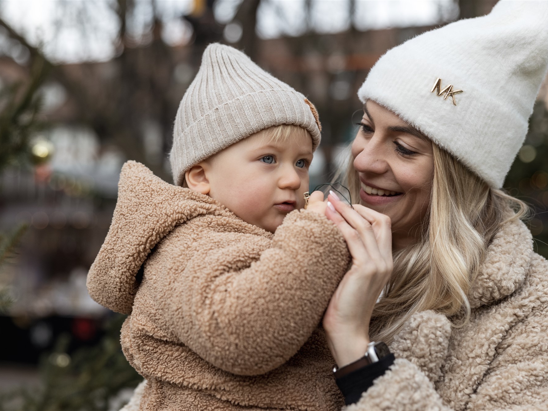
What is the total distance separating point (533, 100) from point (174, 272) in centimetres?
144

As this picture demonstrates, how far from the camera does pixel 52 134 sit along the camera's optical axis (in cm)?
351

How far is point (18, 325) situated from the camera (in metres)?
8.71

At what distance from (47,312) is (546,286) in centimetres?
880

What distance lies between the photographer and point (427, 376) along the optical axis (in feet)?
4.76

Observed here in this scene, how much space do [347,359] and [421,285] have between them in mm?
515

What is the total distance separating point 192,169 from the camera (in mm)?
1777

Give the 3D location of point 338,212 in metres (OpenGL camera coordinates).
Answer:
(0.18, -0.02, -1.42)

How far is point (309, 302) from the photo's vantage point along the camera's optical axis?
1260 mm

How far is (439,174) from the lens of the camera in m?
1.82

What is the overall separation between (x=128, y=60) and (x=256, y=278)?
15.2 feet

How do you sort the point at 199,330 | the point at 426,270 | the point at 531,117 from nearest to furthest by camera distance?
the point at 199,330 < the point at 426,270 < the point at 531,117

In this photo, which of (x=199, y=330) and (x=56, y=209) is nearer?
(x=199, y=330)

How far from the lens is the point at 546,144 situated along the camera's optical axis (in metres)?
4.13

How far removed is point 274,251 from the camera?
49.8 inches

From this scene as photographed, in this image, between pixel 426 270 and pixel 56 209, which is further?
pixel 56 209

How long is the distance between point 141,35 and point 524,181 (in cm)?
390

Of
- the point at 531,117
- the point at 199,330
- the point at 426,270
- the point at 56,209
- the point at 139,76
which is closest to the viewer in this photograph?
the point at 199,330

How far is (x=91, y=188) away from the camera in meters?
8.00

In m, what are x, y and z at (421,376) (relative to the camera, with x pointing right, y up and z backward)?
(0.37, -0.43, -1.30)

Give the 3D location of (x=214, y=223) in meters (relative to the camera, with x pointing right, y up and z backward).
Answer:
(-0.17, -0.05, -1.47)

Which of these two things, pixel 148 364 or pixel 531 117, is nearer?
pixel 148 364

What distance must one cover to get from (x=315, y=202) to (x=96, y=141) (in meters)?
7.61
